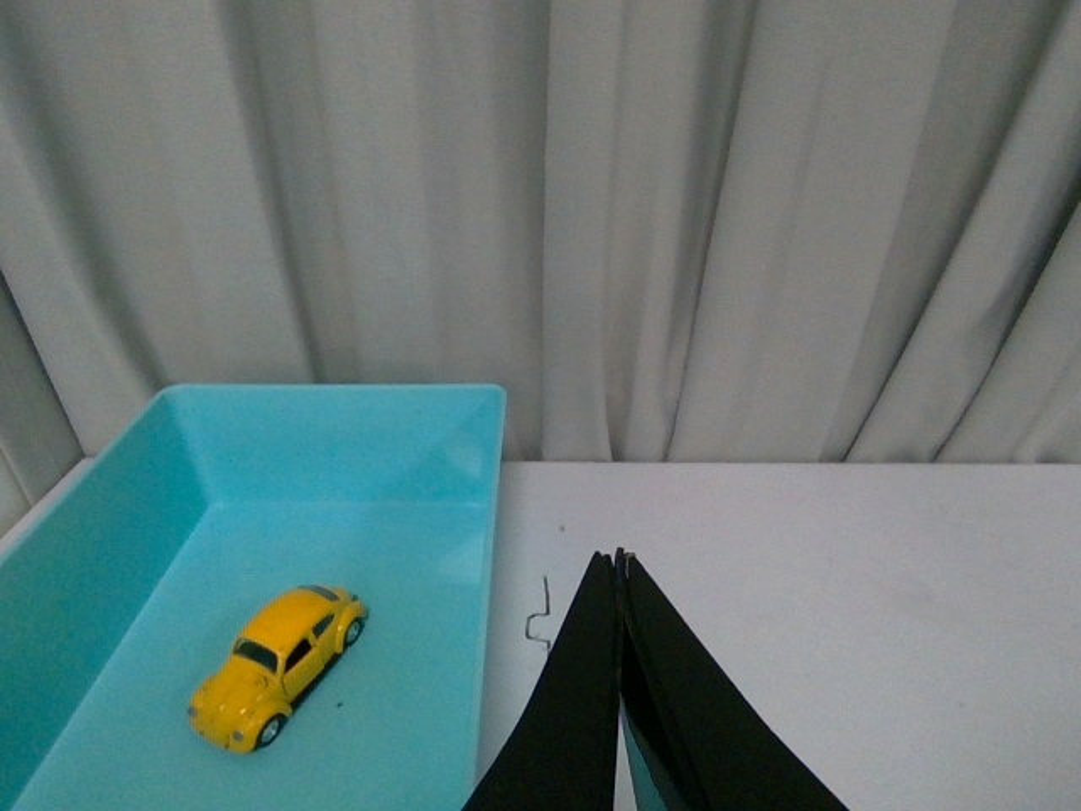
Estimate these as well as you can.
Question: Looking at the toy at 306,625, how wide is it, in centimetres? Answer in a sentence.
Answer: Edge to edge, the toy at 306,625 spans 4.7 centimetres.

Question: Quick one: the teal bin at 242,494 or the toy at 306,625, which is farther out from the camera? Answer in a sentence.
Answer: When the toy at 306,625 and the teal bin at 242,494 are compared by camera distance, the farther is the teal bin.

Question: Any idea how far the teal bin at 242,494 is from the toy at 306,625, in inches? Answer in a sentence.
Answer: The toy at 306,625 lies at a distance from the teal bin at 242,494 of about 7.4 inches.

